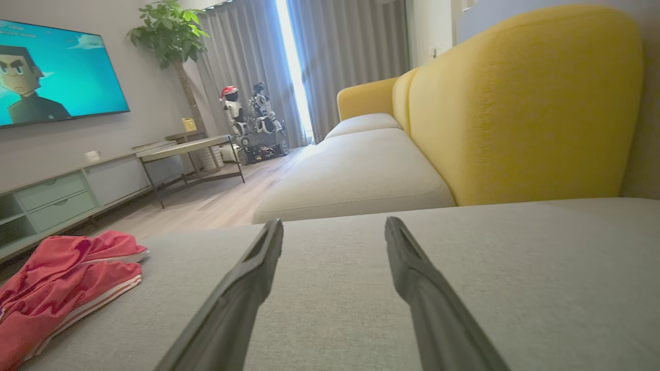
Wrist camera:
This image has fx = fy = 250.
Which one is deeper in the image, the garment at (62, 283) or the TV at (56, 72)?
the TV
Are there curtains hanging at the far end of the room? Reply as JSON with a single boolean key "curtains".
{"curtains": true}
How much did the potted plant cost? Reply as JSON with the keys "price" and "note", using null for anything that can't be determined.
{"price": null, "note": "The photo doesn't show what the plant cost, so I can't tell."}
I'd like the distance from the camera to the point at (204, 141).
2.22 m
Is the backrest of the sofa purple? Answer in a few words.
No, it's yellow.
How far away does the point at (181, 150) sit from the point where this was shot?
2.09 m
